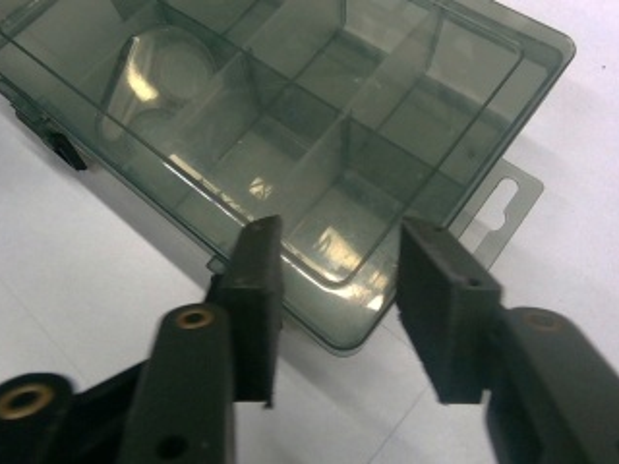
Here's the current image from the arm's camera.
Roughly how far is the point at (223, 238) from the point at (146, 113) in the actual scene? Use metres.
0.075 meters
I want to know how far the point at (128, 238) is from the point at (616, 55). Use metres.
0.239 meters
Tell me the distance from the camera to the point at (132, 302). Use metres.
0.173 meters
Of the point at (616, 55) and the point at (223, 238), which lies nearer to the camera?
the point at (223, 238)
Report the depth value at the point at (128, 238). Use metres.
0.182 meters
